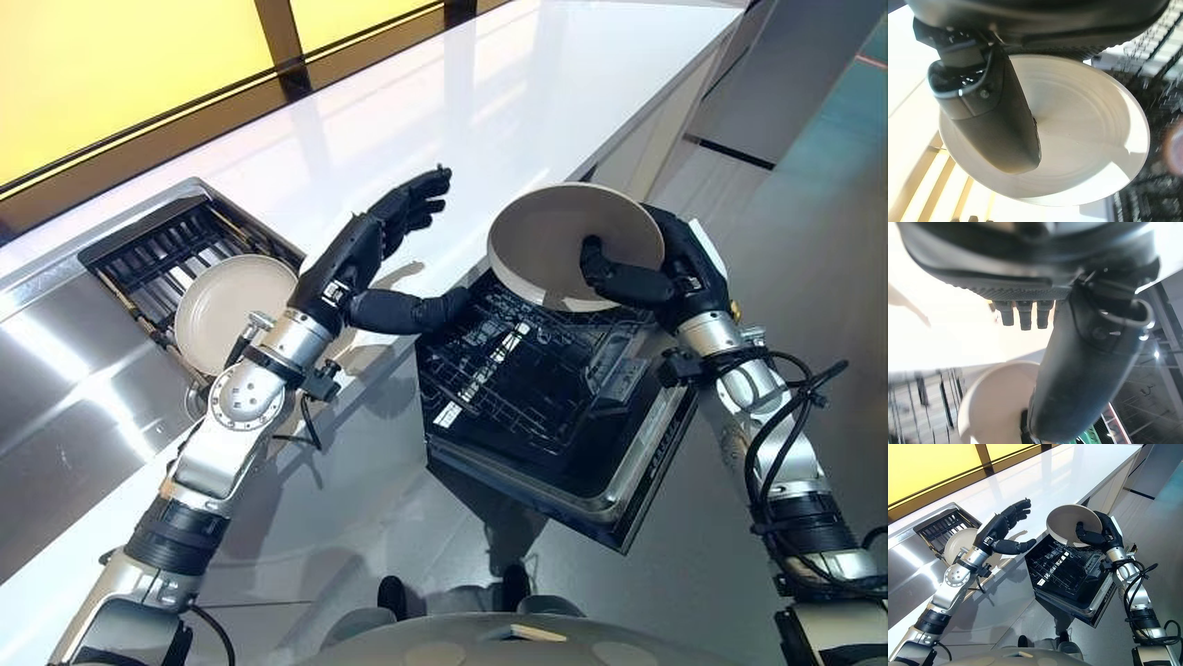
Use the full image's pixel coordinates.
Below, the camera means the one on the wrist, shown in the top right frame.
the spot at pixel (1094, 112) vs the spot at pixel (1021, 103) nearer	spot at pixel (1021, 103)
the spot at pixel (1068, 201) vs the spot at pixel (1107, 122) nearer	spot at pixel (1107, 122)
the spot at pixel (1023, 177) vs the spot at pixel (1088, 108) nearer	spot at pixel (1088, 108)
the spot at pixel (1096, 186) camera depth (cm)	14.8
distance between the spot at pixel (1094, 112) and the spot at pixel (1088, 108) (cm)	0.6
